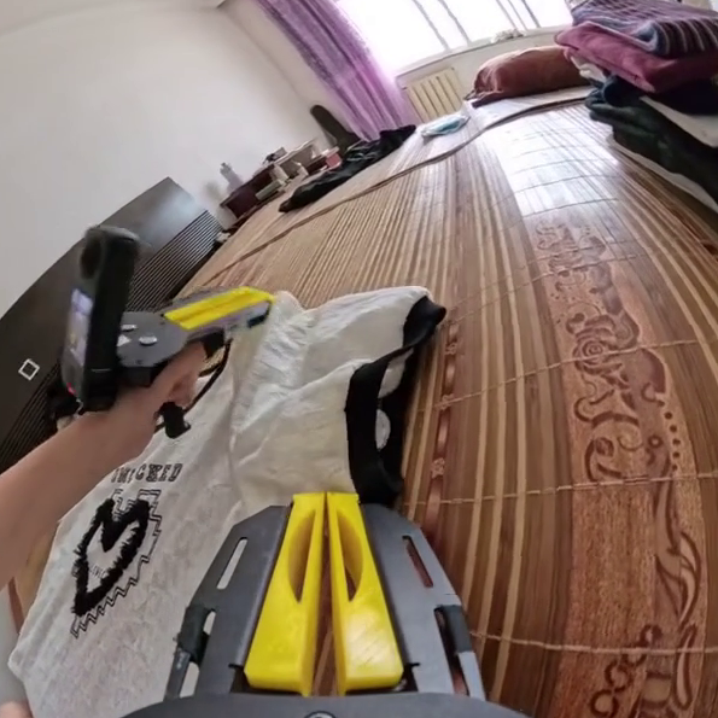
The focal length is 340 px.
How far does pixel (100, 206) lie from the point of view of this shot? In millimeters, please.
=> around 1687 mm
For this image, determine the depth of pixel (400, 392). In millimeters, please.
=> around 246 mm
Report the depth value at pixel (577, 531). In millimeters, please.
=> around 113 mm
Taking depth into account, what's the distance between pixel (597, 292) and pixel (596, 450)? In millimeters, please.
=> around 118 mm
i need the depth for pixel (597, 292)
In millimeters, please.
=> around 198 mm
So how far away from us is pixel (596, 450) in this picture? In millimeters, please.
=> around 133 mm
How far from the camera would you say pixel (554, 541) is? In millimeters, please.
=> around 117 mm
